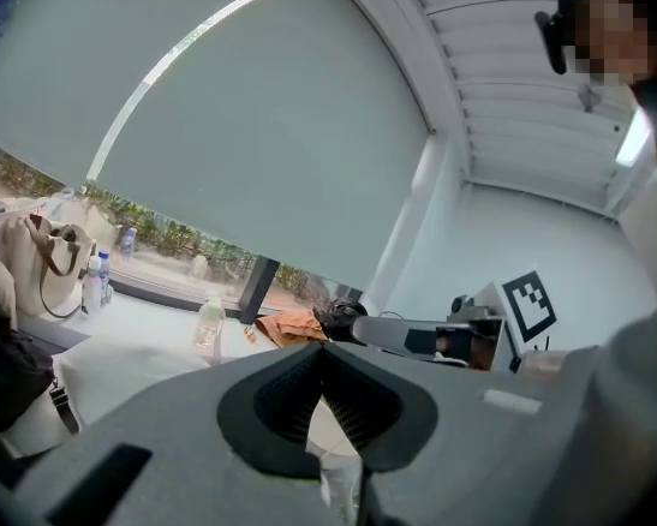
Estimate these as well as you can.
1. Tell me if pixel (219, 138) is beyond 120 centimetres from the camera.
No.
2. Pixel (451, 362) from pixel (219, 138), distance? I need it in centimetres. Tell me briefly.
distance from pixel (451, 362) to pixel (219, 138) is roughly 85.2 centimetres
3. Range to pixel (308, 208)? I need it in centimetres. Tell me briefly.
From the lens, pixel (308, 208) is about 89.7 centimetres away.
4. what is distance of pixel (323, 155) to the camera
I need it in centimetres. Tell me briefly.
Pixel (323, 155) lies at roughly 84.8 centimetres from the camera.
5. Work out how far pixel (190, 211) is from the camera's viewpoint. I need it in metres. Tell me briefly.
Relative to the camera, pixel (190, 211) sits at a depth of 0.554 metres.
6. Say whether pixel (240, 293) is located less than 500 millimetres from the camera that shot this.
No.
